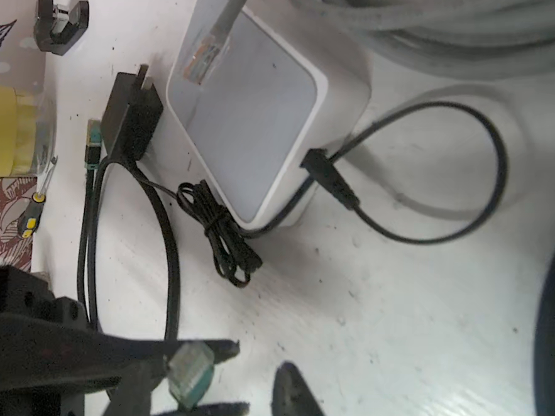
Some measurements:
> Of the looping black lead at pixel x=174, y=268 and the spot at x=280, y=220, which one is farther from the camera?
A. the spot at x=280, y=220
B. the looping black lead at pixel x=174, y=268
B
> Of the spot at x=494, y=318 and the spot at x=255, y=145, which one is farther from the camera?
A. the spot at x=494, y=318
B. the spot at x=255, y=145
B
> Of the spot at x=116, y=266 and the spot at x=40, y=322, which one is farther from the camera?
A. the spot at x=116, y=266
B. the spot at x=40, y=322
A
> Of the spot at x=293, y=328 and the spot at x=511, y=93, which one is farther from the camera?
A. the spot at x=293, y=328
B. the spot at x=511, y=93
A
